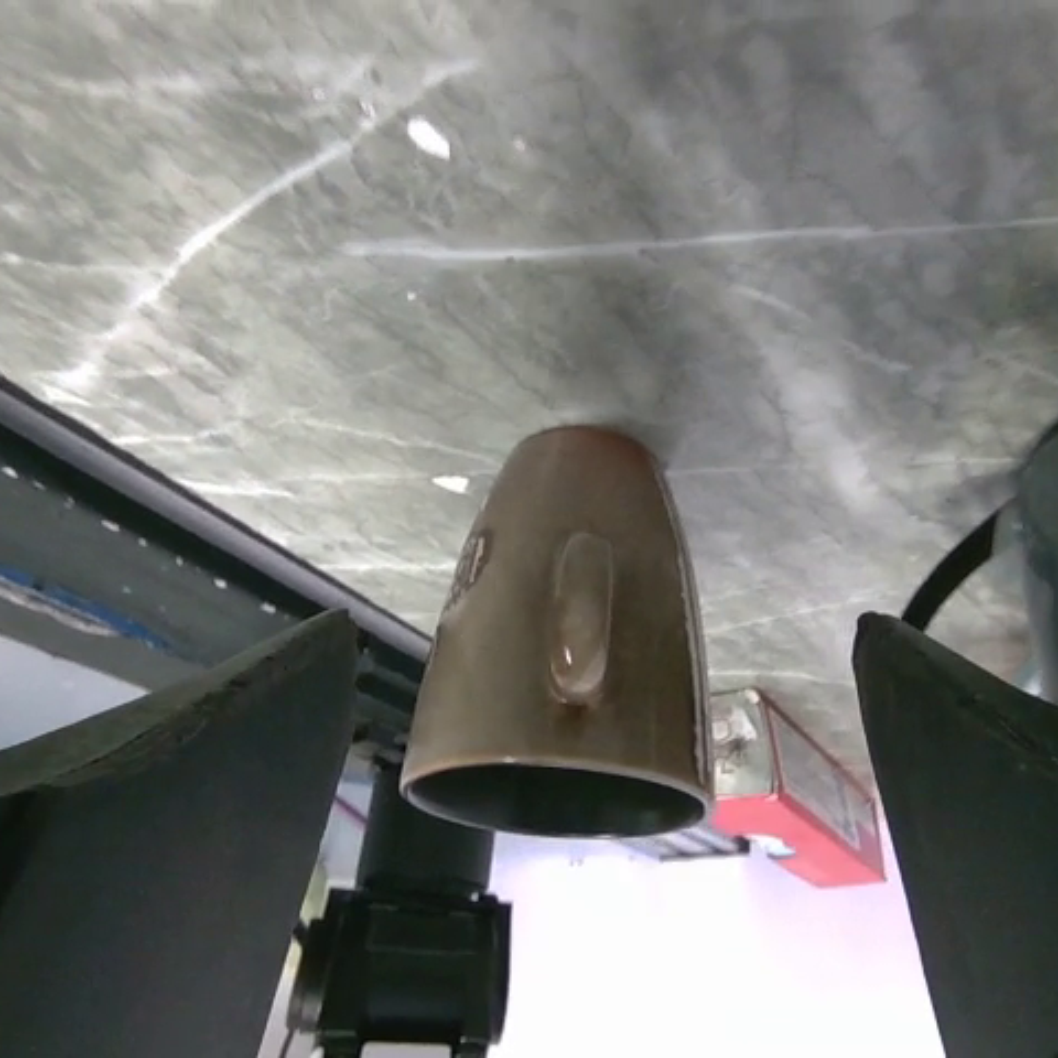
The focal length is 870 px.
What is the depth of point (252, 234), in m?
0.17
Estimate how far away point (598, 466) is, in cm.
20.1
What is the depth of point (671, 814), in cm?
19.6
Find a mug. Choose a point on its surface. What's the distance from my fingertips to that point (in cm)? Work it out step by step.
Where the fingertips would meet: at (605, 632), depth ~ 14.9 cm
Mug: at (563, 662), depth ~ 16.0 cm
Ahead = object depth - fingertip depth = 16.0 - 14.9 = 1.1 cm
Right of the fingertips ~ -0.8 cm
Down from the fingertips ~ 0.7 cm
Straight-line distance = sqrt(ahead**2 + right**2 + down**2) = sqrt(1.1**2 + (-0.8)**2 + 0.7**2) = 1.5 cm
